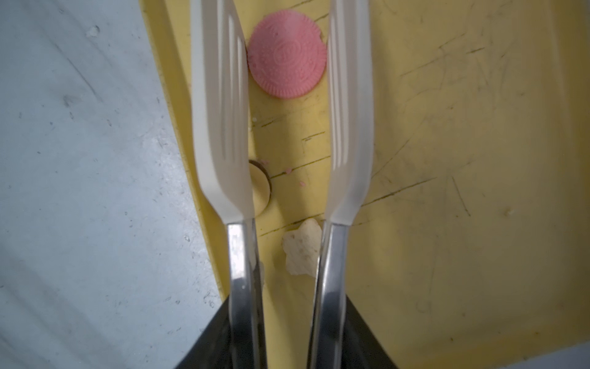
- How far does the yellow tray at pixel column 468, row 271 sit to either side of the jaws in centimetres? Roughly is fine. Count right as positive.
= +11
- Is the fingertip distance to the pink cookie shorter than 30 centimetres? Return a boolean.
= true
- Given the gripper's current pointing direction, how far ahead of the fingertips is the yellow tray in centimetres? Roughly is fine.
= 3
